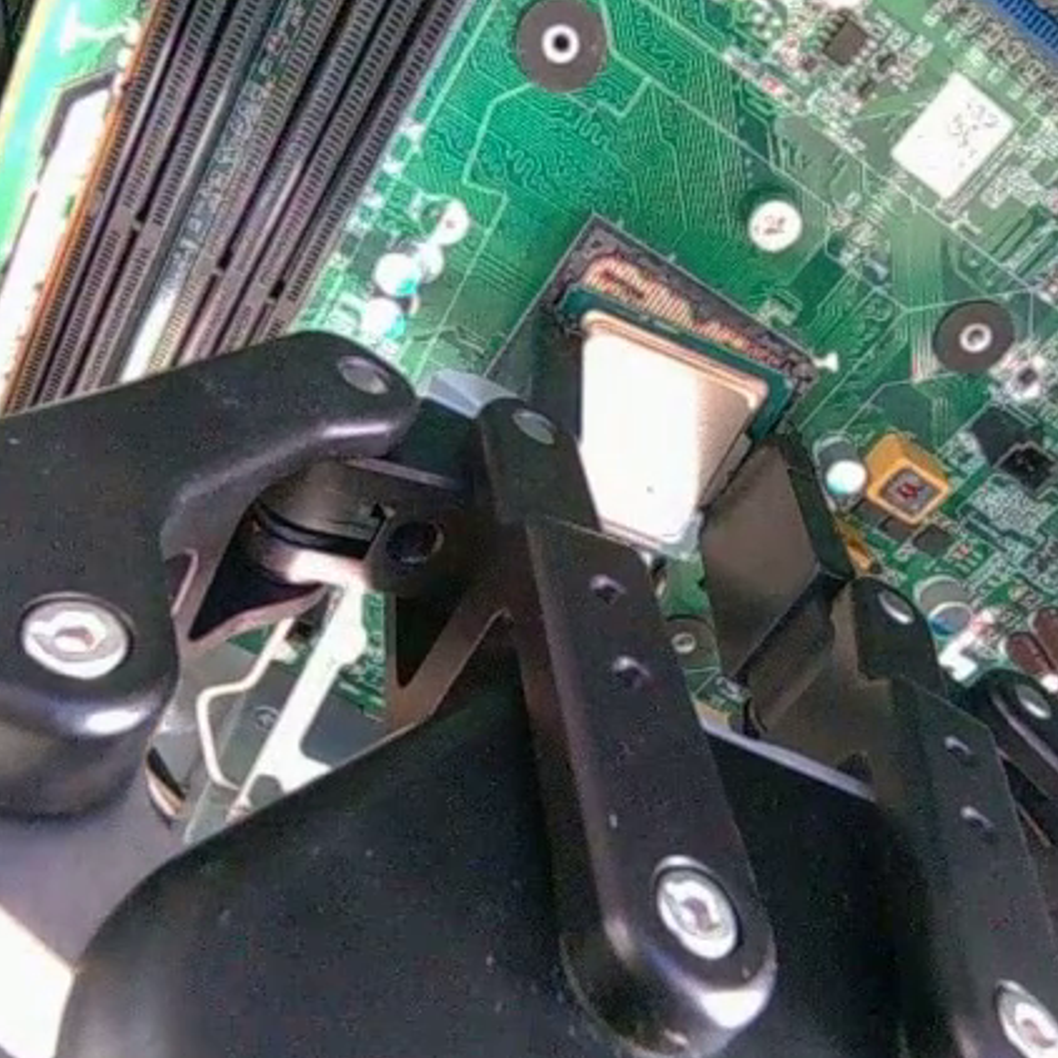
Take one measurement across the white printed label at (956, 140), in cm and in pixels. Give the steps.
Actual size ≈ 1.1 cm
Opposite edges: (923, 114), (984, 162)
Size in the image = √((984 − 923)² + (162 − 114)²) = 78 px
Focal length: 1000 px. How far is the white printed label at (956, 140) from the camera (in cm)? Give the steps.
Depth = focal length × actual size ÷ size in the image = 1000 × 1.1 ÷ 78 = 14.1 cm
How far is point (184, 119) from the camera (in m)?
0.13
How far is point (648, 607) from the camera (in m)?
0.09
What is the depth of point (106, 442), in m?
0.08
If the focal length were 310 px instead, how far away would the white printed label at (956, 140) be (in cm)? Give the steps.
Depth = focal length × actual size ÷ size in the image = 310 × 1.1 ÷ 78 = 4.4 cm
